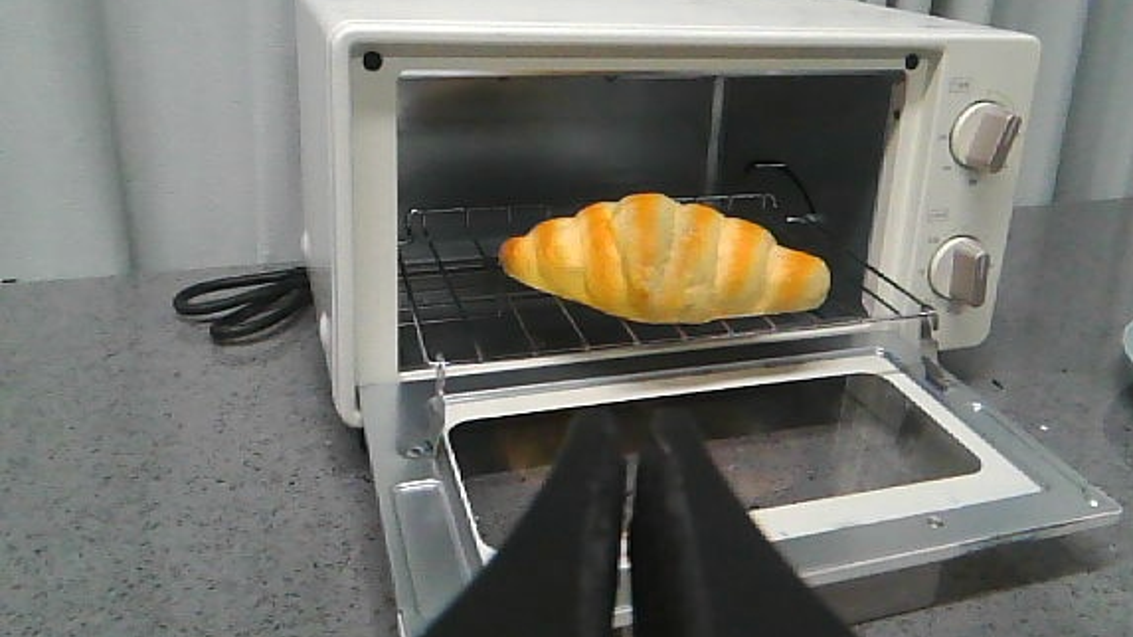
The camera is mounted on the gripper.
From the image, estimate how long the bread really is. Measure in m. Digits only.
0.154
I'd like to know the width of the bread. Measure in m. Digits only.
0.059
